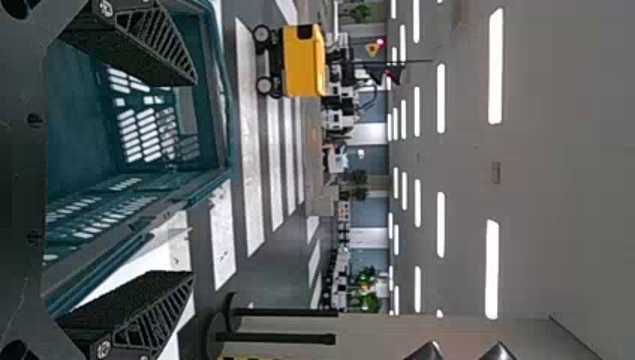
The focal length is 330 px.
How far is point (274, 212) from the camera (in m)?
4.14
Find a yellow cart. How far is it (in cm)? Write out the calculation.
Pixel: (292, 44)
Endpoints: (288, 26), (290, 97)
Size in pixels = √((290 - 288)² + (97 - 26)²) = 71 px
True size ≈ 70.9 cm
Distance = focal length × true size / size in pixels = 330 × 70.9 / 71 = 329.5 cm
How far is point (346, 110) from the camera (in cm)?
957.5
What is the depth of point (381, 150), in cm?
1356.9
